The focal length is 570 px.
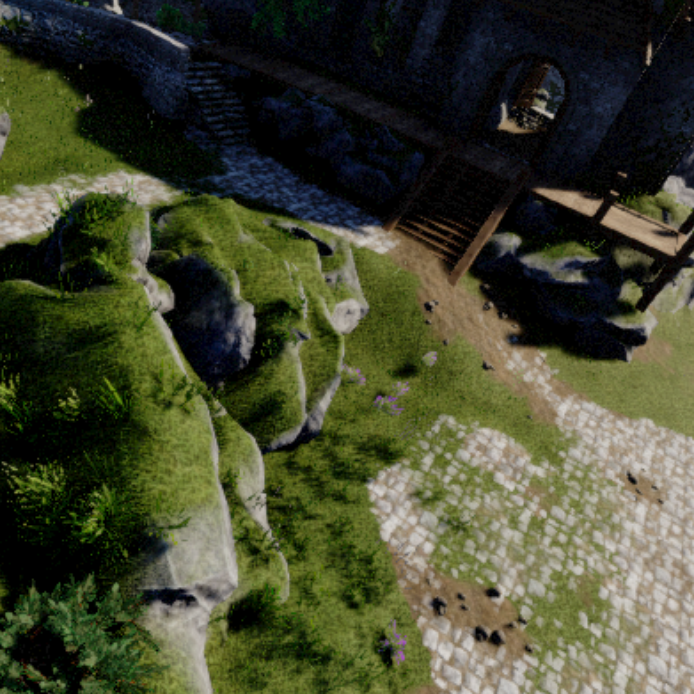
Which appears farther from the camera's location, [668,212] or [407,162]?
[668,212]

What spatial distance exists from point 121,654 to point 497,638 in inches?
329

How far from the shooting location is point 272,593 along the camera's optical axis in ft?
33.5

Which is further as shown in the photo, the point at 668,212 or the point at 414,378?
the point at 668,212

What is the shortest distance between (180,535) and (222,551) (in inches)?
28.4

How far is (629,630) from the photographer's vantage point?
1324 centimetres

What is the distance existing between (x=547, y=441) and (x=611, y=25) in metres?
14.3

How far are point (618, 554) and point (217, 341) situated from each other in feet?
37.5

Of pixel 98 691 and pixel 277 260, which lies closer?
pixel 98 691

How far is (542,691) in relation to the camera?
11.3 m

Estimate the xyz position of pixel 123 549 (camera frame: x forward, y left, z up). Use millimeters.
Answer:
(7510, 3182, -2881)

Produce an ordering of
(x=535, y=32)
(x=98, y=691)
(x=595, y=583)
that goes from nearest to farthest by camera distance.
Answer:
(x=98, y=691) < (x=595, y=583) < (x=535, y=32)

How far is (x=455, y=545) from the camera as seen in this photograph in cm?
1346

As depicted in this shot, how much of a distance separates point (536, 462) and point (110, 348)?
12494 millimetres

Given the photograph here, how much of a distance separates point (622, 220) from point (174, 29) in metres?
20.8

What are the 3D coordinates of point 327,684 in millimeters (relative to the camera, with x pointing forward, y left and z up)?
(9490, 357, -5904)

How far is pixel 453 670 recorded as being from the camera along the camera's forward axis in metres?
11.0

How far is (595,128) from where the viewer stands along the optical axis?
915 inches

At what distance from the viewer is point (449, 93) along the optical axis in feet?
81.2

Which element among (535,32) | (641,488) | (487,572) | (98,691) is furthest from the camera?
(535,32)

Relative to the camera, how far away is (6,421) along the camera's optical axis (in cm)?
862

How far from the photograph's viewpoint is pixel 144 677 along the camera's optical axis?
638 cm

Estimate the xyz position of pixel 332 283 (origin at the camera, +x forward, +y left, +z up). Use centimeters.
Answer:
(1754, 53, 187)
